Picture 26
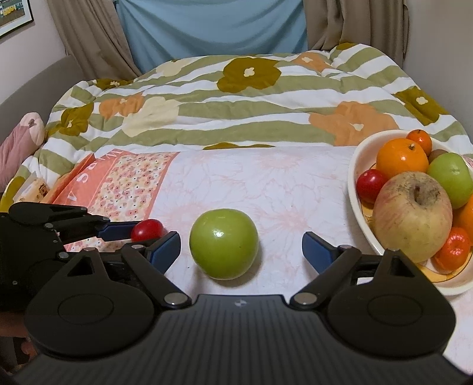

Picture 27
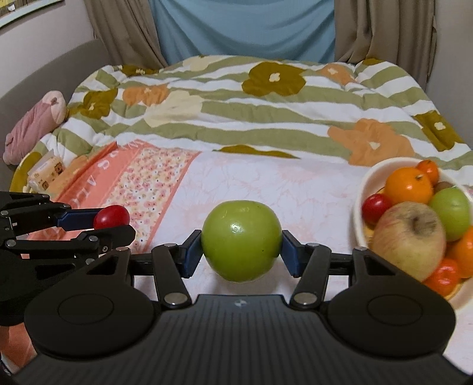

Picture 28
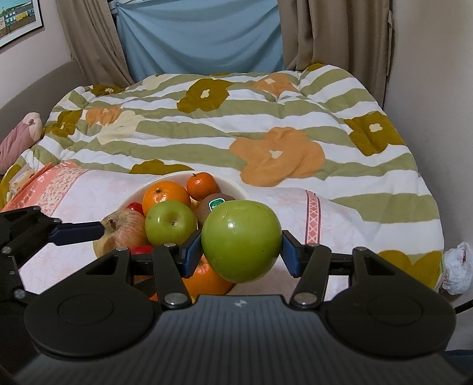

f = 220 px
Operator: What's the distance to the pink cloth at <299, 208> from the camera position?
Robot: 276 millimeters.
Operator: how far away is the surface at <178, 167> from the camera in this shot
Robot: 647 millimeters.
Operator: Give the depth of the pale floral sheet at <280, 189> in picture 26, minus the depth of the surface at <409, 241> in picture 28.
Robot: -136 millimeters.
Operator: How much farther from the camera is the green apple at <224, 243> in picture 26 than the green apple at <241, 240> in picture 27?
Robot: 38 millimeters.
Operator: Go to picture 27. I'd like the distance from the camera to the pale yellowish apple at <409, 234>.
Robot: 127 millimeters.
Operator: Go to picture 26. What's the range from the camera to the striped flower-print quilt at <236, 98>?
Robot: 728 millimeters.
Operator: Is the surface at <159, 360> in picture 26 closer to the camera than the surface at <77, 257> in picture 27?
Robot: Yes.
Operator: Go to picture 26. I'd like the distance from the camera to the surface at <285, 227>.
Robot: 200 millimeters.
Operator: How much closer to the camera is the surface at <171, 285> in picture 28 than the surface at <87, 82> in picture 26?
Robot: 922 millimeters.
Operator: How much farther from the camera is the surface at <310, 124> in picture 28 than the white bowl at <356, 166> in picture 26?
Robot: 480 millimeters.
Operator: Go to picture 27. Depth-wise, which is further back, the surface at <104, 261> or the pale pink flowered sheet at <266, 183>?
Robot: The pale pink flowered sheet at <266, 183>.
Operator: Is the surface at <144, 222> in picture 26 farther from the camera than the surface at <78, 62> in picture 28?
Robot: No.
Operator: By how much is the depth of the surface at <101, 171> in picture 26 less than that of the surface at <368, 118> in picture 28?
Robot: 382 millimeters.
